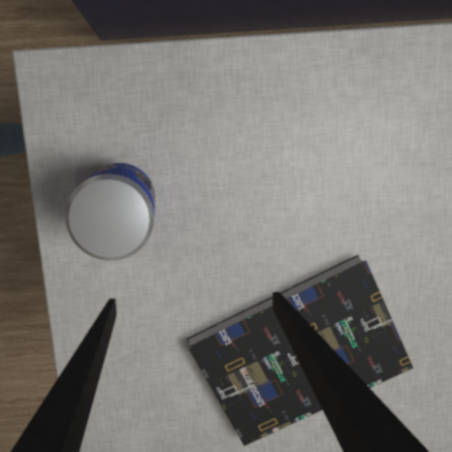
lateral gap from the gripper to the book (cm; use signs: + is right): 10.0
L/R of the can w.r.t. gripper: left
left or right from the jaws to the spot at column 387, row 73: right
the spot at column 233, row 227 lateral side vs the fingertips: right
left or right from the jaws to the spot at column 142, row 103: left
